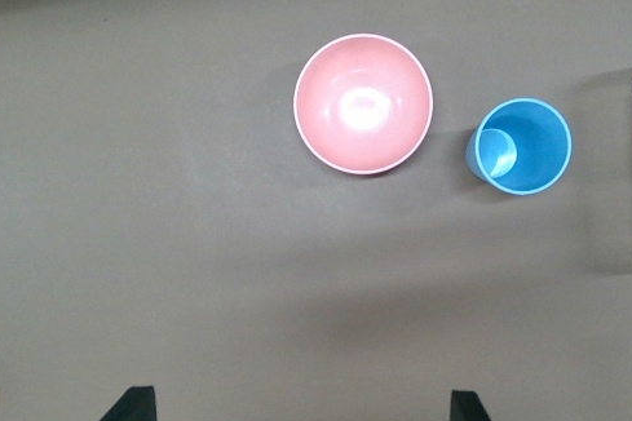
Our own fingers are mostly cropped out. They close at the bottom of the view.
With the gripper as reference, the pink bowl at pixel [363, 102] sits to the right.
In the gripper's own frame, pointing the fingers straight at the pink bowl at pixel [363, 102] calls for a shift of 0.039 meters right and 0.139 meters up.
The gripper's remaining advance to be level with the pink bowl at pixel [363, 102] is 0.383 meters.
